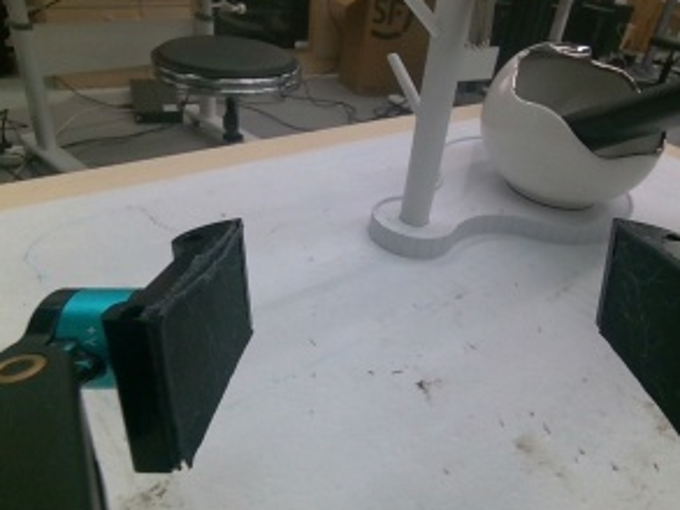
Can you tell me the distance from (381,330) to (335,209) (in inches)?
4.98

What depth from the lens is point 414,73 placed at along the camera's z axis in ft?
8.994

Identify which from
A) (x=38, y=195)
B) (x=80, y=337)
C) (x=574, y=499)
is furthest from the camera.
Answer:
(x=38, y=195)

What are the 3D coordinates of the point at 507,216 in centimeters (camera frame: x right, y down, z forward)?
(12.2, -2.8, 35.8)

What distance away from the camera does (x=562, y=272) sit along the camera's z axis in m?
0.325

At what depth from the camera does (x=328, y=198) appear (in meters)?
0.379

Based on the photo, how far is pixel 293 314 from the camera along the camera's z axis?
0.271 meters

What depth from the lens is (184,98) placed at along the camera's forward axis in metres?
2.191

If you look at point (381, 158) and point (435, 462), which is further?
point (381, 158)

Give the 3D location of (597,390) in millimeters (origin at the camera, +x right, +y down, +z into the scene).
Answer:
(129, 68, 242)

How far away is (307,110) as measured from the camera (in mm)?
2417

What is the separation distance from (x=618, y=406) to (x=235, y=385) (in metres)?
0.182

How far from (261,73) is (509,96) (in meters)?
0.846

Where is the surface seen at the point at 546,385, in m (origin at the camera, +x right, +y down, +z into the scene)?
(0.102, 0.065, 0.242)

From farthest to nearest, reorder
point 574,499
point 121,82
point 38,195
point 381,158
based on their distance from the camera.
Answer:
1. point 121,82
2. point 381,158
3. point 38,195
4. point 574,499

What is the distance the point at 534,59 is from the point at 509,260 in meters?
0.160

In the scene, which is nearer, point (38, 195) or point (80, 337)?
point (80, 337)

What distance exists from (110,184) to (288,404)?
23.1 cm

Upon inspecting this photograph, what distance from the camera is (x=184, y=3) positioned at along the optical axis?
76.94 inches

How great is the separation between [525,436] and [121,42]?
1.995 metres

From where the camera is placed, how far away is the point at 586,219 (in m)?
0.365

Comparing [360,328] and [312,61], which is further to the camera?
[312,61]

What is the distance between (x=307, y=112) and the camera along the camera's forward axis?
2.398 metres
